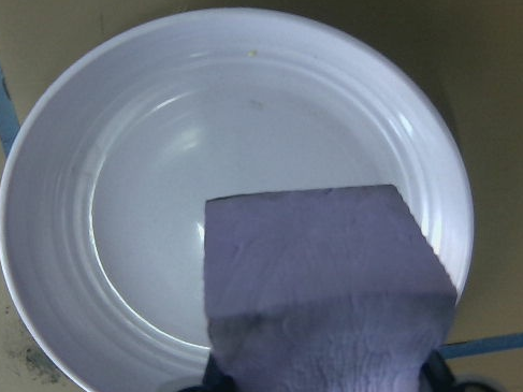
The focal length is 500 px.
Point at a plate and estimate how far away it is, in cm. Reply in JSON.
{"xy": [201, 105], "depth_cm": 21.3}
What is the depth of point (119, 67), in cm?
19.2
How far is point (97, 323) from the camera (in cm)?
23.5
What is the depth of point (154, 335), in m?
0.25
